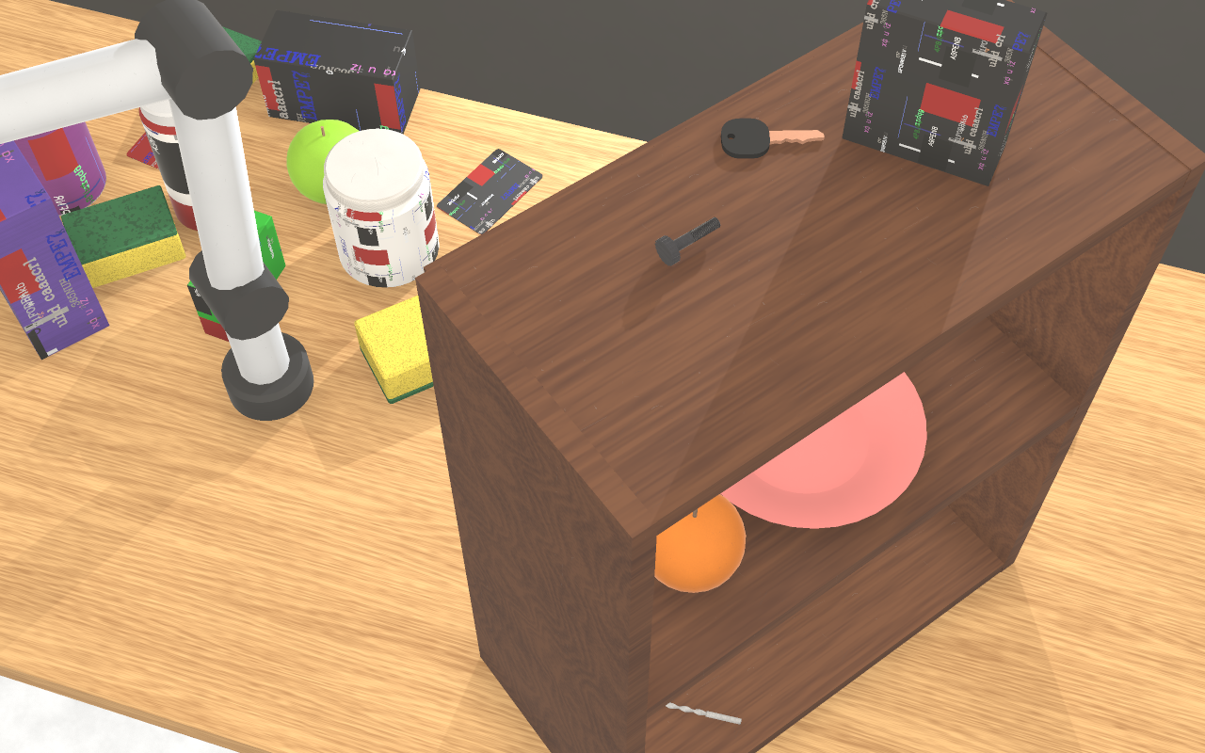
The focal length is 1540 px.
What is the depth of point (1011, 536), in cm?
112.0
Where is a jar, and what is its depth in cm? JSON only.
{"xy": [380, 207], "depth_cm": 122.3}
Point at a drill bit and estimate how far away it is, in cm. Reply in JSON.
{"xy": [706, 713], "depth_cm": 108.2}
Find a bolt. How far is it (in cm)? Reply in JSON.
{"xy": [673, 247], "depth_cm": 73.8}
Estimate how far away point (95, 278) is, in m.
1.301
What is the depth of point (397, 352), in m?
1.226
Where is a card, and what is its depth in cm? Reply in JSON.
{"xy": [490, 191], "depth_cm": 136.8}
